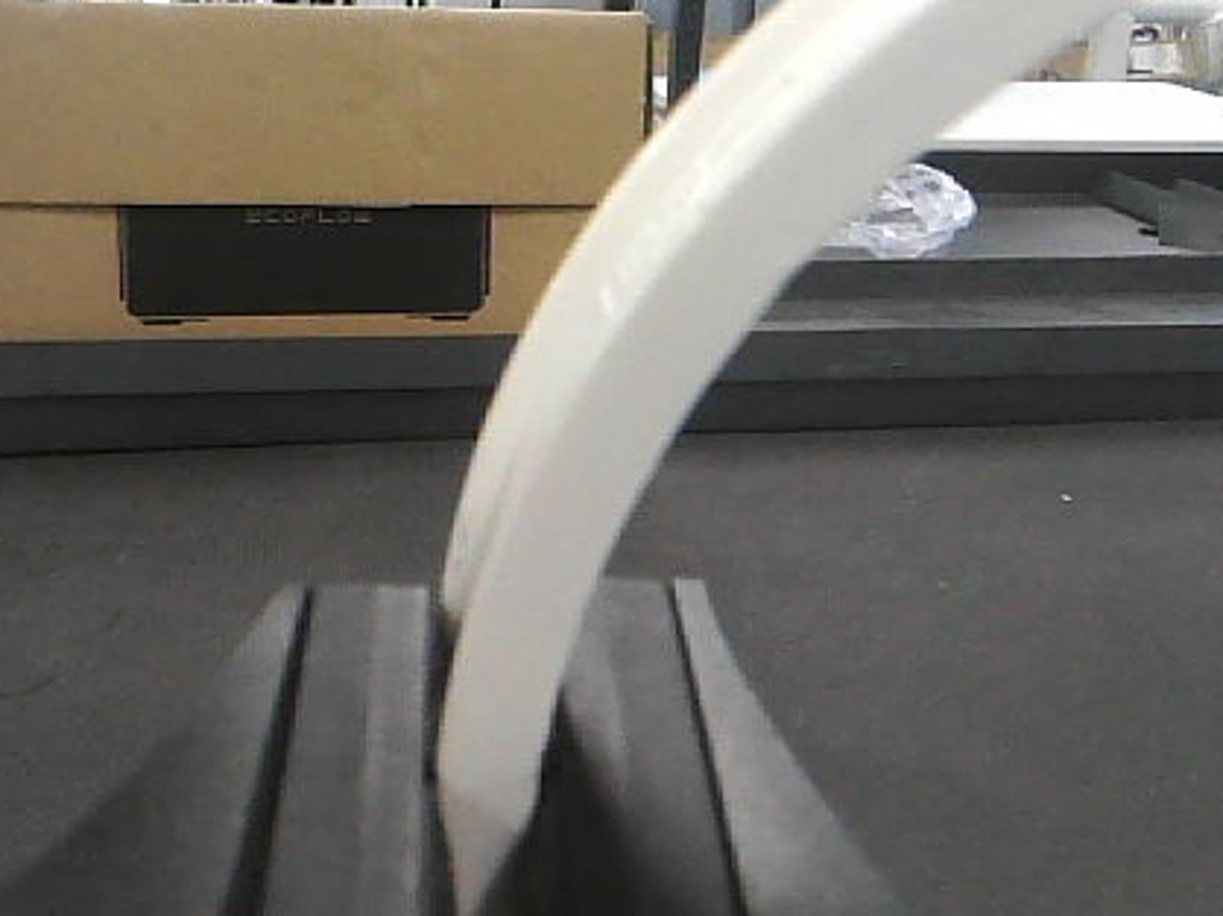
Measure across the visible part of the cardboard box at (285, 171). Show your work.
True span ~ 21.2 cm
Endpoints: (285, 7), (285, 335)
Span in pixels = 335 - 7 = 328 px
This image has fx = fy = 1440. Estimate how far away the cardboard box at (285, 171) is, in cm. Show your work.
Depth = focal length * true span / span in pixels = 1440 * 21.2 / 328 = 93.1 cm
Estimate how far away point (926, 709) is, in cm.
70.6
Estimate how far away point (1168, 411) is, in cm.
105.7
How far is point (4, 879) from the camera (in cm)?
57.2
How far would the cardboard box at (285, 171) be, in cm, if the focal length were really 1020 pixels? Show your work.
Depth = focal length * true span / span in pixels = 1020 * 21.2 / 328 = 65.9 cm
